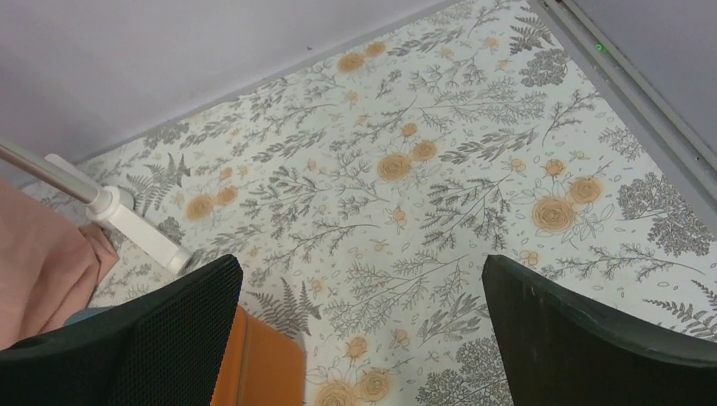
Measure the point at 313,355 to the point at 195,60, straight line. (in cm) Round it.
46 centimetres

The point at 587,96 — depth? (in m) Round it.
0.48 metres

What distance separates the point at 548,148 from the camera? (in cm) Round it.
46 centimetres

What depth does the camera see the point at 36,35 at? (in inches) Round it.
22 inches

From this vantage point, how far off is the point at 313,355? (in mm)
425 millimetres

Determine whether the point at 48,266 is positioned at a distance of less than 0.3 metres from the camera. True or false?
false

